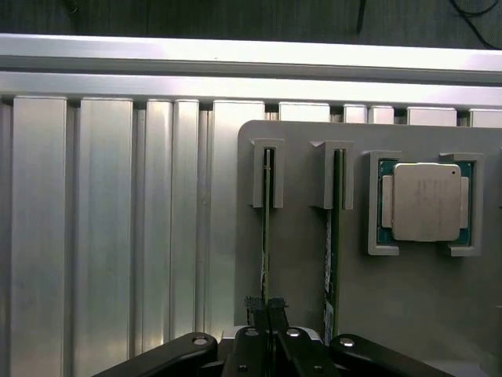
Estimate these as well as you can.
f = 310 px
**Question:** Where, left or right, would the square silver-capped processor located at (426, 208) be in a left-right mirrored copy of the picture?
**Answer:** left

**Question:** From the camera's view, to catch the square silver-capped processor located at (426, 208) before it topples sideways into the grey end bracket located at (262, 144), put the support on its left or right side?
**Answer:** left

